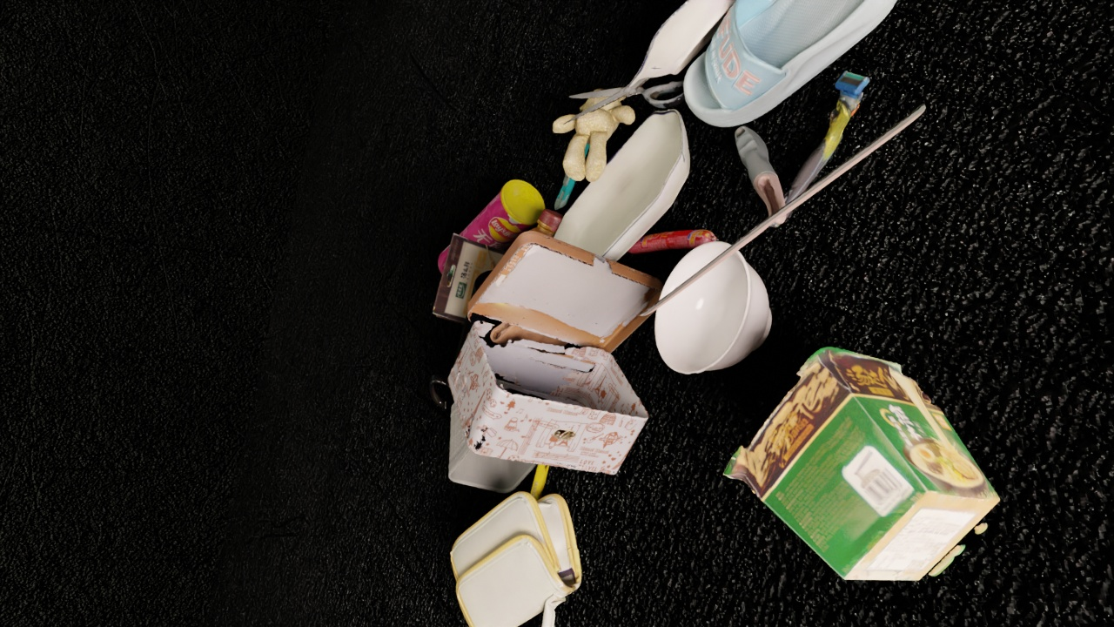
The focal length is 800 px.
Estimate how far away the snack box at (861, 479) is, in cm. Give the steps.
Edges: (788, 393), (957, 545)
Physical size parallel to the image plane ~ 14.5 cm
Apparent size = sqrt((957 - 788)**2 + (545 - 393)**2) = 227 px
Depth = focal length * physical size / apparent size = 800 * 14.5 / 227 = 51.1 cm
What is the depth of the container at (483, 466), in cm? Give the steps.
Edges: (451, 405), (531, 471)
Physical size parallel to the image plane ~ 12.9 cm
Apparent size = sqrt((531 - 451)**2 + (471 - 405)**2) = 104 px
Depth = focal length * physical size / apparent size = 800 * 12.9 / 104 = 99.2 cm
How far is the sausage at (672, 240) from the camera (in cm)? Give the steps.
Edges: (633, 245), (716, 237)
Physical size parallel to the image plane ~ 8.8 cm
Apparent size = sqrt((716 - 633)**2 + (245 - 237)**2) = 83 px
Depth = focal length * physical size / apparent size = 800 * 8.8 / 83 = 84.8 cm
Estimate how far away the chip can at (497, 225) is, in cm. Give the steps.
Edges: (525, 181), (441, 272)
Physical size parallel to the image plane ~ 18.7 cm
Apparent size = sqrt((525 - 441)**2 + (272 - 181)**2) = 124 px
Depth = focal length * physical size / apparent size = 800 * 18.7 / 124 = 120.6 cm
